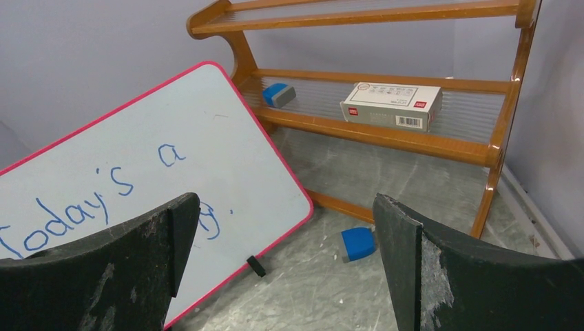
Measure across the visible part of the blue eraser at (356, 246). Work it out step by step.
True size ≈ 4.5 cm
Edges: (352, 228), (360, 258)
Size in pixels = √((360 - 352)² + (258 - 228)²) = 31 px
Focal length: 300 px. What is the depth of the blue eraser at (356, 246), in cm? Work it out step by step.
Distance from the camera = focal length × true size / size in pixels = 300 × 4.5 / 31 = 43.5 cm
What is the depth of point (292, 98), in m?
0.52
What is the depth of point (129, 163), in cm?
42.4
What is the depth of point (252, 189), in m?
0.47
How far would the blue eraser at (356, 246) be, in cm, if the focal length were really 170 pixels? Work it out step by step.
Distance from the camera = focal length × true size / size in pixels = 170 × 4.5 / 31 = 24.7 cm
